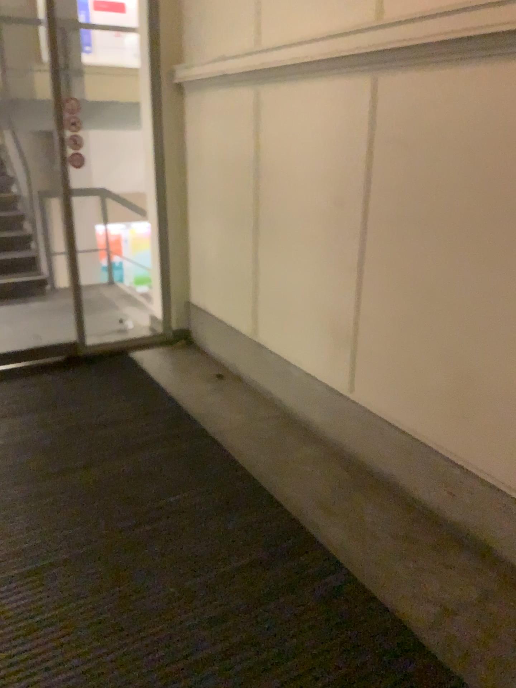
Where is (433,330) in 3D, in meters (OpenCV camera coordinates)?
(0.66, -0.02, 2.17)

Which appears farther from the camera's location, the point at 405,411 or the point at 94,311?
the point at 94,311

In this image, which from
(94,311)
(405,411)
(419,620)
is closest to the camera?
(419,620)

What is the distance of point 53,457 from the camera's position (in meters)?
2.73

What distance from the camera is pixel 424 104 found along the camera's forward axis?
6.64ft

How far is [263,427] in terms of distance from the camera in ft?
9.95

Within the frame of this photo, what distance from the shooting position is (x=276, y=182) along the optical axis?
9.69ft

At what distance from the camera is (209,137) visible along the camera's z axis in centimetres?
353

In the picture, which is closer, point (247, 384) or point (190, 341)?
point (247, 384)

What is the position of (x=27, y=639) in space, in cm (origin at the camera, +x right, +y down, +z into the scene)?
(-70, 92, 175)

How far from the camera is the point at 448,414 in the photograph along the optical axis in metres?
2.16

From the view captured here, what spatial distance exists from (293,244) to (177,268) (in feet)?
5.17

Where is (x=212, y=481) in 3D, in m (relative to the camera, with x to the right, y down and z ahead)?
(-0.20, 0.64, 2.56)

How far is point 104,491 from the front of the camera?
2471 millimetres

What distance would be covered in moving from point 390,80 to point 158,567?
1.97 m

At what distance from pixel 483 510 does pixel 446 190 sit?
45.2 inches

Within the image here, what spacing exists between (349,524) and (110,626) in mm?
963

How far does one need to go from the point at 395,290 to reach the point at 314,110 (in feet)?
3.03

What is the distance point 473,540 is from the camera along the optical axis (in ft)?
7.03

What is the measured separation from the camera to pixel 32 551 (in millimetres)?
2119

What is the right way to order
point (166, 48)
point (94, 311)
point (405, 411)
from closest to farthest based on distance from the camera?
point (405, 411) → point (166, 48) → point (94, 311)

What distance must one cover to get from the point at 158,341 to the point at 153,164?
129 centimetres

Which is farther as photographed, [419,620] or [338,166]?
[338,166]
